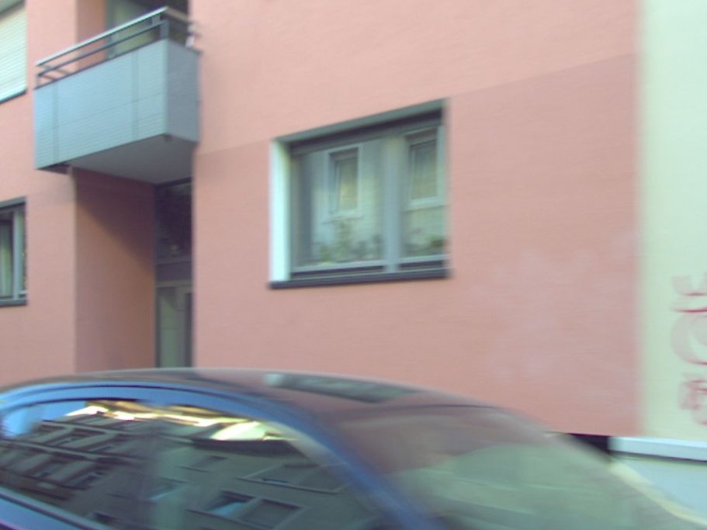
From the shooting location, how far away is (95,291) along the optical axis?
30.4 ft

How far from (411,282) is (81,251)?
4.66 meters

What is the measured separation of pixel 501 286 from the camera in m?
6.00

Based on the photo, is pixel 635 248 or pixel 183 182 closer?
pixel 635 248

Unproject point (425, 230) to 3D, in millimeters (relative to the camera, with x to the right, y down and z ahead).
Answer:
(628, -284, 7061)

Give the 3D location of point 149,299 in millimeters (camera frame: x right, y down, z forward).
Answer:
(-2684, 435, 9978)

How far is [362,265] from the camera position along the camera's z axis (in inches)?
276

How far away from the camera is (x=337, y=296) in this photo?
6.85 metres

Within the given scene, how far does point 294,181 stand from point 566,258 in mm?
2887

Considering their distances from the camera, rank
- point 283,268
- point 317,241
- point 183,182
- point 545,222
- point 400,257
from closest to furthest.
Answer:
point 545,222, point 400,257, point 283,268, point 317,241, point 183,182

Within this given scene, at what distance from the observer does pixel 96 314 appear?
365 inches

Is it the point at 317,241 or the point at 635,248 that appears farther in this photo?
the point at 317,241

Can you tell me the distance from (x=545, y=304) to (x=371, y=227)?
2.18 m

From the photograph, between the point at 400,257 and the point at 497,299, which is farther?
the point at 400,257

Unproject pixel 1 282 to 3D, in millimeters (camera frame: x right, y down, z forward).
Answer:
(-5464, 251, 11554)

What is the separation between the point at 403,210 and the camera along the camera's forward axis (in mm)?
6798

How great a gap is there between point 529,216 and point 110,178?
18.9ft

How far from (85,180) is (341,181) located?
3534 millimetres

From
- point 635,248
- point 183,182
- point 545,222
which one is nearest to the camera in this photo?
point 635,248

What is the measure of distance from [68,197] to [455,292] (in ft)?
17.6

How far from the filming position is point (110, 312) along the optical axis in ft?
31.0

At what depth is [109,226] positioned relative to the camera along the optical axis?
9.56m

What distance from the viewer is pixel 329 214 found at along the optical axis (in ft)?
25.6
